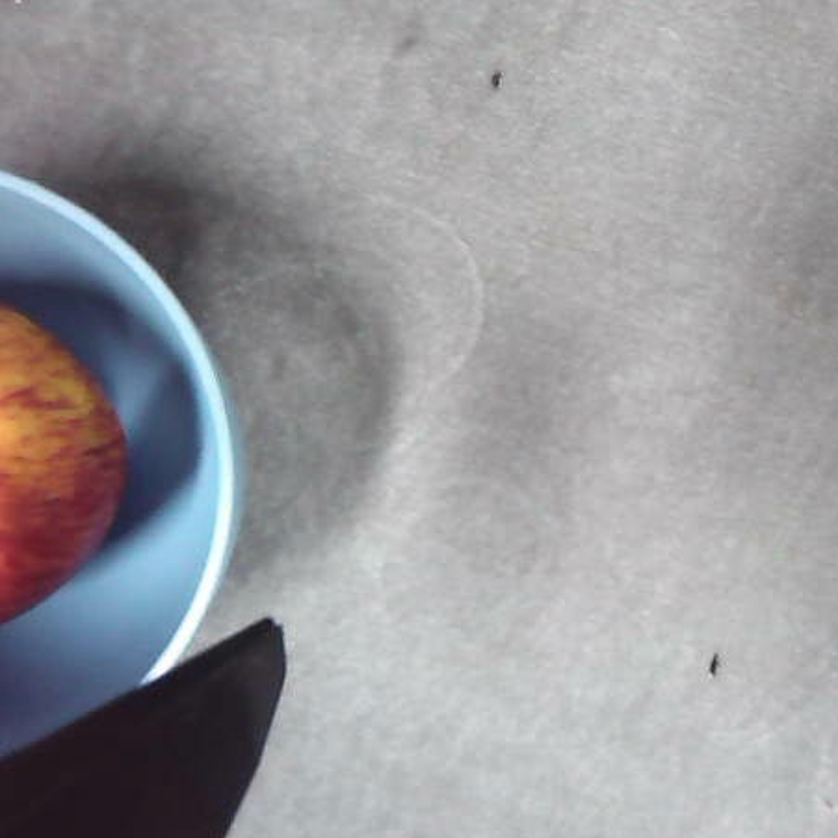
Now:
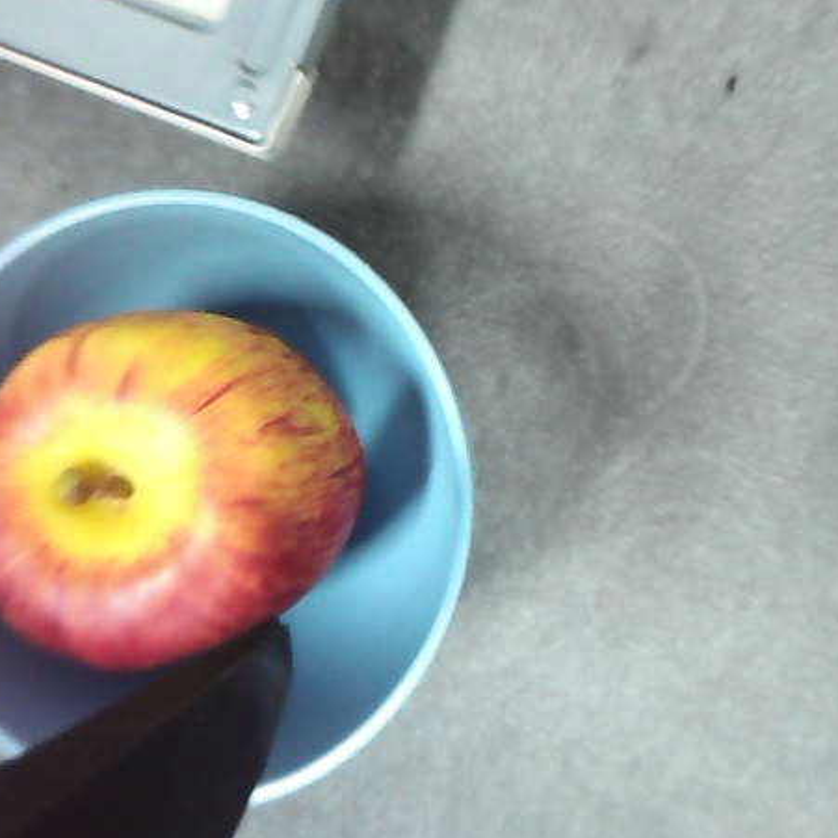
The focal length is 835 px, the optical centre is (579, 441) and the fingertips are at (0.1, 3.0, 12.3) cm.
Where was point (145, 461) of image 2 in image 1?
out of view
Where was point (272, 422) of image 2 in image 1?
[13, 394]
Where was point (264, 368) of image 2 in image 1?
[5, 340]
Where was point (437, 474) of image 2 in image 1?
[207, 456]
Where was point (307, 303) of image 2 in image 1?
[59, 282]
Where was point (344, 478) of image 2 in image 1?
[101, 457]
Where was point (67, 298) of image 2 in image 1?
out of view
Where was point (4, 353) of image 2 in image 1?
out of view
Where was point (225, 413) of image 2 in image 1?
out of view
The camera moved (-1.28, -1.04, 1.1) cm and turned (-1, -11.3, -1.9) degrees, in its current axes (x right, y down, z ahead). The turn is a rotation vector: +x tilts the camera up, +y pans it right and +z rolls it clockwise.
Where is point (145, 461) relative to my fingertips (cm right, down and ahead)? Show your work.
Match in image 1: out of view, so can't triangulate
Depth by eye: about 15.5 cm
Right of the camera = (x - centre x) * depth / focal length = (145 - 579) * 15.5 / 835 = -8.1 cm
Down from the camera = (y - centre y) * depth / focal length = (461 - 441) * 15.5 / 835 = 0.4 cm
Offset = (right, down, depth) - fingertips = (-8.1, 0.4, 15.5) - (0.1, 3.0, 12.3) = (-8.2, -2.6, 3.2) cm
Is that point where the fingertips would close? no
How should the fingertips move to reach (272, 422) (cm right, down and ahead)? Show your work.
Match in image 1: (13, 394)
Lens distortion: small
With the camera's turn undone = (13, 394) rotated by (1, 11.3, 1.9) degrees = (229, 371)
Disparity in y = 371 - 422 = -51 px
Pixels from centre = 371 - 441 = -70 px
Depth = (focal length * move down - pixels from centre * move ahead) / disparity = (835 * (-1.04) - (-70) * 1.1) / (-51) = (-868.4 - (-77)) / (-51) = -791.4 / (-51) = 15.5 cm
Right of the camera = (x - centre x) * depth / focal length = (272 - 579) * 15.5 / 835 = -5.7 cm
Down from the camera = (y - centre y) * depth / focal length = (422 - 441) * 15.5 / 835 = -0.4 cm
Offset = (right, down, depth) - fingertips = (-5.7, -0.4, 15.5) - (0.1, 3.0, 12.3) = (-5.8, -3.4, 3.2) cm
Is that point where the fingertips would close? no
